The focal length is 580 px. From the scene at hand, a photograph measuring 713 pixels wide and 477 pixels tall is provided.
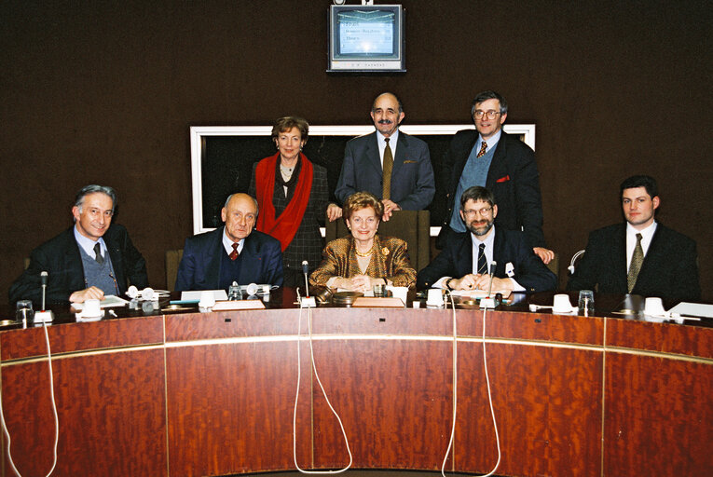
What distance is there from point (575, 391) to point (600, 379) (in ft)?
0.34

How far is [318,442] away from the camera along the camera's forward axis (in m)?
2.39

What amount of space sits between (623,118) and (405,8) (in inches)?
72.2

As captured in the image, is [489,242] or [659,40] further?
[659,40]

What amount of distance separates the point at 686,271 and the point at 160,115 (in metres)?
3.66

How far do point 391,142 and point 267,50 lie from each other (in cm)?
134

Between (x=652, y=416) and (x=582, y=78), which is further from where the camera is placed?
(x=582, y=78)

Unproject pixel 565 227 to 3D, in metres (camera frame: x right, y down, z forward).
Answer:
(1.61, -0.08, 4.46)

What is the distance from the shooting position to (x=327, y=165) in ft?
14.6

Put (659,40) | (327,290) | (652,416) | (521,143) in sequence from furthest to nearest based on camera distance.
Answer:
(659,40), (521,143), (327,290), (652,416)

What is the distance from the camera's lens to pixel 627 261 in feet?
9.83

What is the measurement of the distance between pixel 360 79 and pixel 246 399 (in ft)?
9.35

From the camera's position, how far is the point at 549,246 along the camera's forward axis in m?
4.50

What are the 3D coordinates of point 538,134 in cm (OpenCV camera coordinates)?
(138, -79, 440)

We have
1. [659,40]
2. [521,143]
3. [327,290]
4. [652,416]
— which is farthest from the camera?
[659,40]

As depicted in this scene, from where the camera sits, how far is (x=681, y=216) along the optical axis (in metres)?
4.38

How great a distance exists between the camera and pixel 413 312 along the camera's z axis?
238cm

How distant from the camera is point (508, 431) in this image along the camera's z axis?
2287mm

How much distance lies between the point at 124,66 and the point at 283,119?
1570 mm

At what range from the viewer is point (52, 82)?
4375 mm

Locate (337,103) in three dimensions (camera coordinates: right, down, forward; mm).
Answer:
(-143, -1032, 4445)

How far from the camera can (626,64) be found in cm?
431

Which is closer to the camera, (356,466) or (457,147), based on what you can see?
(356,466)
